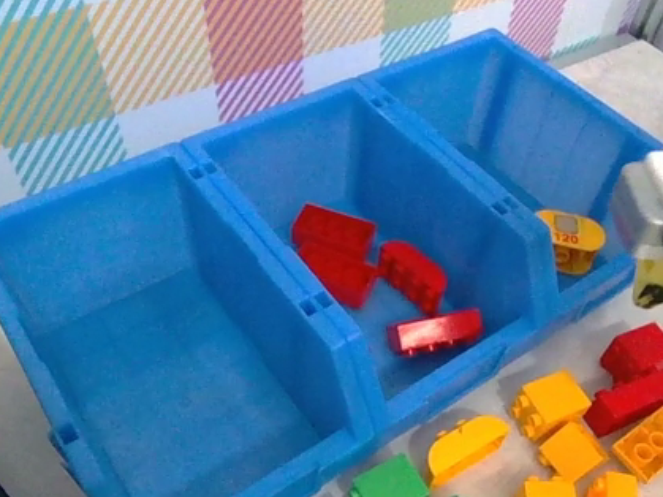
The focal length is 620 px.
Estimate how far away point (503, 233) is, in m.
0.414
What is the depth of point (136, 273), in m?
0.476
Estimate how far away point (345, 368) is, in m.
0.352
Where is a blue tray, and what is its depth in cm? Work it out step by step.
Pixel: (206, 385)
Opposite edges: (266, 112), (418, 422)
Size in pixels = sqrt((418 - 266)**2 + (422 - 112)**2) = 345 px
Real size ~ 24.8 cm
Distance from the camera = focal length * real size / size in pixels = 620 * 24.8 / 345 = 44.6 cm
